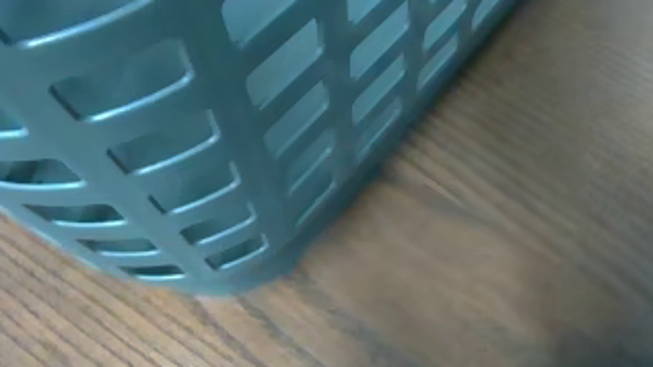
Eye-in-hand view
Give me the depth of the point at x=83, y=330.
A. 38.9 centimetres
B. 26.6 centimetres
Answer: B
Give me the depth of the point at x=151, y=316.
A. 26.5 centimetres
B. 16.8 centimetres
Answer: A
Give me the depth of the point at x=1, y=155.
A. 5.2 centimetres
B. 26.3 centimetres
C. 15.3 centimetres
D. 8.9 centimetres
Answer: C
